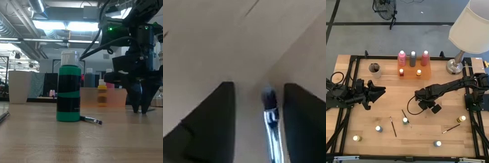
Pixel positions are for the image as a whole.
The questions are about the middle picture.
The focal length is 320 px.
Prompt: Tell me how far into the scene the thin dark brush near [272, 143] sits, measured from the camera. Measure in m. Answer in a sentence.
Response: From the viewpoint of this photo, the thin dark brush near [272, 143] is 0.109 meters away.

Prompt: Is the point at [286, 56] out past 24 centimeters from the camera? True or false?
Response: False.

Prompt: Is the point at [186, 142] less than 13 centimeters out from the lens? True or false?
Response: True.

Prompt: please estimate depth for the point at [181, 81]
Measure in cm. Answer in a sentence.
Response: From where the picture was taken, the point at [181, 81] is about 10.0 centimeters away.

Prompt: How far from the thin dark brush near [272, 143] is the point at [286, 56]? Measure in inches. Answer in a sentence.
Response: The distance of the point at [286, 56] from the thin dark brush near [272, 143] is about 1.2 inches.

